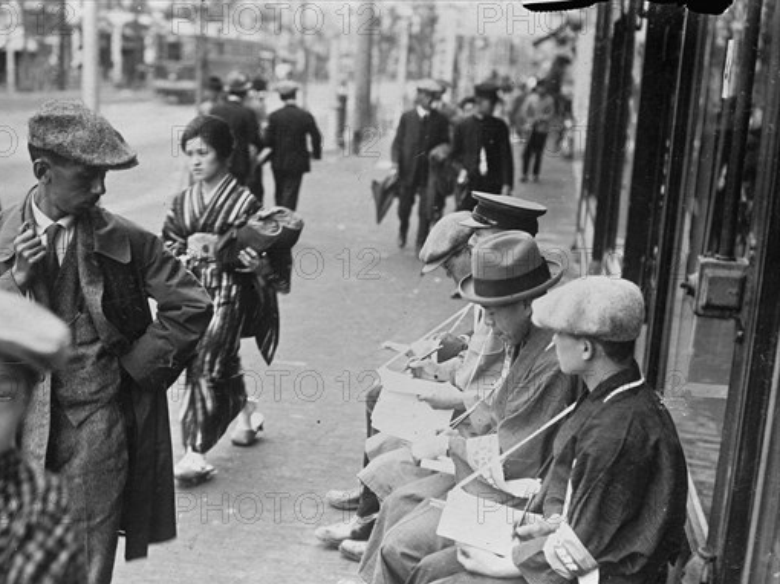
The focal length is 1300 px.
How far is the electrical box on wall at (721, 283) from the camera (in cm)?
372.3
